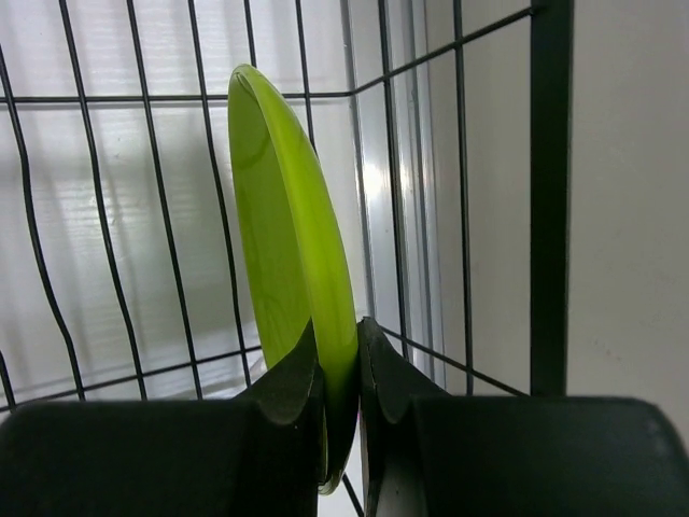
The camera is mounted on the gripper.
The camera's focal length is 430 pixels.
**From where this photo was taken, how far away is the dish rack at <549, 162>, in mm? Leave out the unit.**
132

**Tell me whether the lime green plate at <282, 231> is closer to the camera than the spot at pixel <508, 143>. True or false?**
true

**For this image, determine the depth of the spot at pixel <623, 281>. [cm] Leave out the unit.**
21.0

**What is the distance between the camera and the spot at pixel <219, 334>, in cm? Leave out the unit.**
24.0

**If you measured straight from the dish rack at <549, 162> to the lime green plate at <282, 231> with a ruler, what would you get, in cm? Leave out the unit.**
10.9

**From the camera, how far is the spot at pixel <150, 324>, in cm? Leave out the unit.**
22.4

